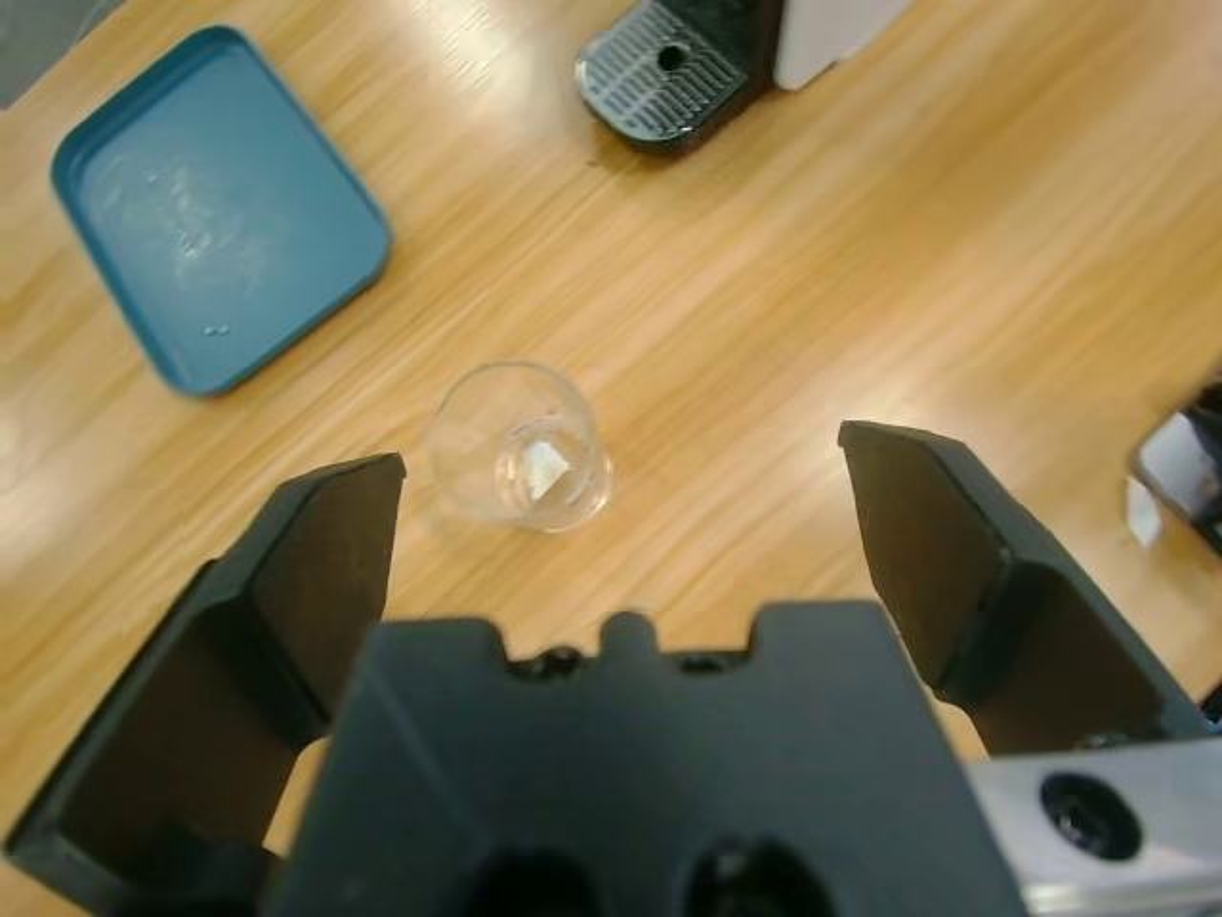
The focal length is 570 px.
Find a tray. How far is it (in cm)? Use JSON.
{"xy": [226, 228], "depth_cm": 36.2}
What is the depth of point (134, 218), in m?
0.370
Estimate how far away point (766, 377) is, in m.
0.318
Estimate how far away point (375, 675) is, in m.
0.053
